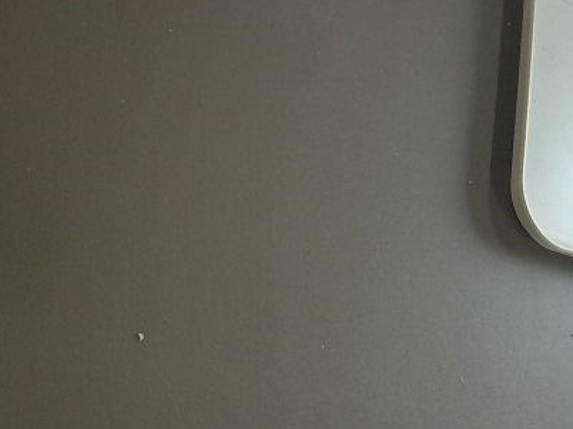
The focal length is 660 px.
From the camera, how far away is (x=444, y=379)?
0.328m

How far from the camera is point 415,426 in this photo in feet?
1.035

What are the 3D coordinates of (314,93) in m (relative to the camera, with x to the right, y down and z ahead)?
(0.013, -0.057, 0.317)

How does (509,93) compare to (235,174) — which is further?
(509,93)

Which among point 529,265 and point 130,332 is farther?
point 529,265

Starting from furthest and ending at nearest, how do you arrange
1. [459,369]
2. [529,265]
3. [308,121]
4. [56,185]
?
[529,265]
[459,369]
[308,121]
[56,185]

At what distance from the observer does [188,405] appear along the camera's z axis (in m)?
0.265

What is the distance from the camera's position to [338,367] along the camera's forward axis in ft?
0.986

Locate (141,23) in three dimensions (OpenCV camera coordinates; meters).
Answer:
(-0.061, -0.080, 0.281)

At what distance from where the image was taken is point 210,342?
10.75 inches

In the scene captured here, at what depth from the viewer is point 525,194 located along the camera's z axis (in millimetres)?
354

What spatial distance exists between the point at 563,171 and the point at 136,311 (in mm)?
261

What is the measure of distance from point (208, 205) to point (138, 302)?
0.168 feet

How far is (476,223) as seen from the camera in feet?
1.158

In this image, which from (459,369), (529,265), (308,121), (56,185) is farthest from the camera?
(529,265)

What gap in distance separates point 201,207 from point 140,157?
0.033 metres

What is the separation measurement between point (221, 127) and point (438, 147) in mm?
121

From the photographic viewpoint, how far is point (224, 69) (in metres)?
0.296

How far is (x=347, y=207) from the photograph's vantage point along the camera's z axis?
1.036 ft

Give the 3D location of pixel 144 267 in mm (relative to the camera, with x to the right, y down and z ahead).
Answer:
(-57, 21, 265)

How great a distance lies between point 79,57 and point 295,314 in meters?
0.141

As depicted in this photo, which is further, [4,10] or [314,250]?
[314,250]

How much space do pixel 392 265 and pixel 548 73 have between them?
16.3cm
